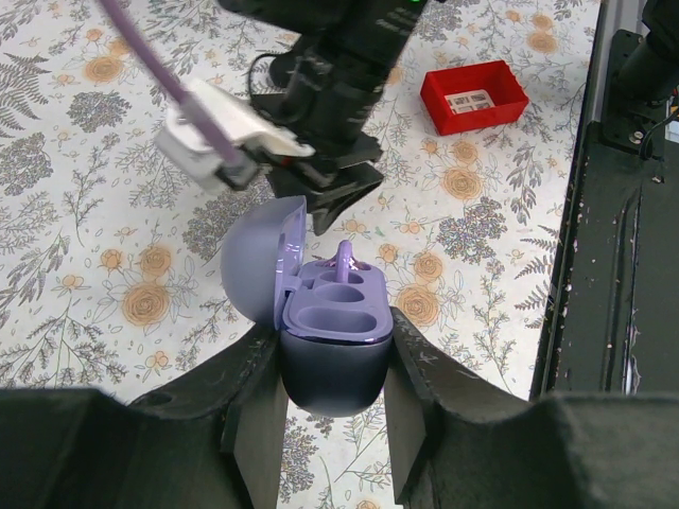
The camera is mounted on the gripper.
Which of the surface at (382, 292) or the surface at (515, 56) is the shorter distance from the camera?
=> The surface at (382, 292).
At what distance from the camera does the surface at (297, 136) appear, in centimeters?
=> 28.4cm.
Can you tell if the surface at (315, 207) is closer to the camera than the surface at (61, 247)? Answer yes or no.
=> Yes.
